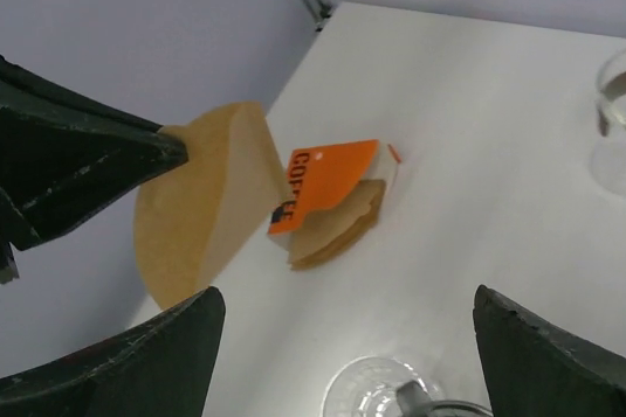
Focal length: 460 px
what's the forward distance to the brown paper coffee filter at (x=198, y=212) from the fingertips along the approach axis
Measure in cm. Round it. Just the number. 7
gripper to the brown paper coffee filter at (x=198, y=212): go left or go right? left
